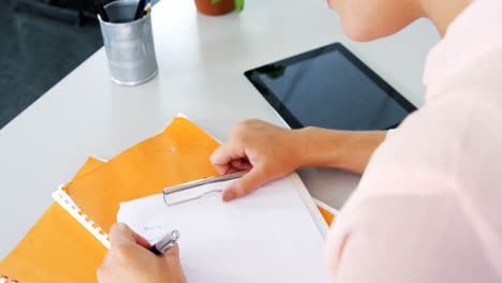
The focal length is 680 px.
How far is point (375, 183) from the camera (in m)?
0.596
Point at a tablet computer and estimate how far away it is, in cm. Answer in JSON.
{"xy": [330, 92], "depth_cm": 114.3}
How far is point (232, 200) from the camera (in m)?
0.959
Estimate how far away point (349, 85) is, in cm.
116.1
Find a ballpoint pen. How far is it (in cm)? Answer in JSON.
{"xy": [165, 242], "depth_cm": 85.5}
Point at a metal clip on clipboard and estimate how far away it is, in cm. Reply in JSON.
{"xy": [197, 184], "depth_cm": 96.6}
